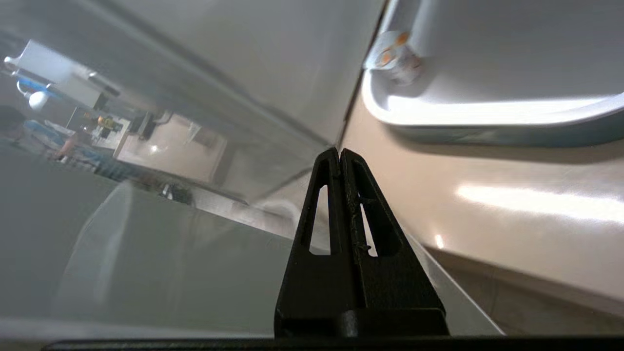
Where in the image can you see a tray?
[487, 112]

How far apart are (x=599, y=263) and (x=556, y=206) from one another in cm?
5.7

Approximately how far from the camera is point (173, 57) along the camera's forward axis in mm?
371

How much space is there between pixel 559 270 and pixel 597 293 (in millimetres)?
28

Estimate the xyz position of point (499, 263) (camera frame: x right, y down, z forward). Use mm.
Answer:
(186, 85, 315)

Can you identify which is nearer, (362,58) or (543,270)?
(543,270)

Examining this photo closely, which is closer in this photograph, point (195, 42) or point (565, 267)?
point (565, 267)

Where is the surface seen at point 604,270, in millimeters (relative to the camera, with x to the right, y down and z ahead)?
(238, 75, 258)

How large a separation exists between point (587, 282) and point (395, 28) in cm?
40.9

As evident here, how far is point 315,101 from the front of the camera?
0.495 m

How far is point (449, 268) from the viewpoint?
36.6 cm

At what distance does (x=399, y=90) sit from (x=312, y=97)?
13.1 centimetres

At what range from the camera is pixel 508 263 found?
309mm

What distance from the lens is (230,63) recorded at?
0.395 m

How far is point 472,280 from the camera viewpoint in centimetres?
34.5

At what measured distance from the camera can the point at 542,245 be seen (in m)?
0.295

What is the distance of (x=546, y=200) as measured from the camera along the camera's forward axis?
0.306 m

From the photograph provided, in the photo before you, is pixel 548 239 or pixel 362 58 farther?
pixel 362 58
